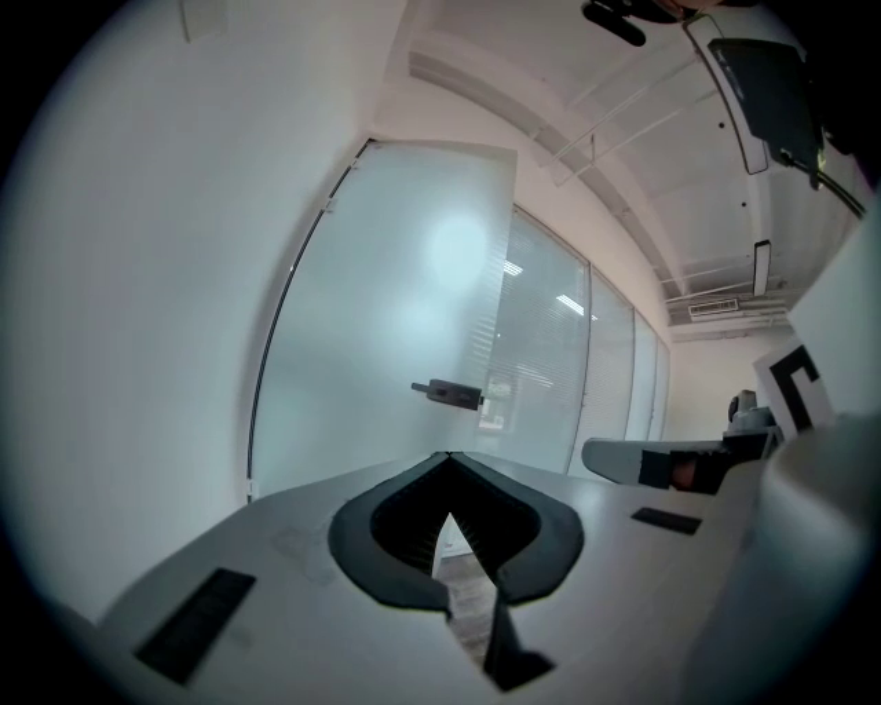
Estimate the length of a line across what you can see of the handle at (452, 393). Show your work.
Real size ≈ 24.1 cm
Endpoints: (411, 384), (484, 401)
Size in pixels = √((484 − 411)² + (401 − 384)²) = 75 px
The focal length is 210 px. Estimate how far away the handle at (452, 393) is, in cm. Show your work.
Distance = focal length × real size ÷ size in pixels = 210 × 24.1 ÷ 75 = 67.5 cm
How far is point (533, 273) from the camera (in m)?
1.284
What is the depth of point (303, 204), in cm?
69.0
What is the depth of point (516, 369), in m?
1.189
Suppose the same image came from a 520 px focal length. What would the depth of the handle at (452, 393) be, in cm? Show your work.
Distance = focal length × real size ÷ size in pixels = 520 × 24.1 ÷ 75 = 167.1 cm
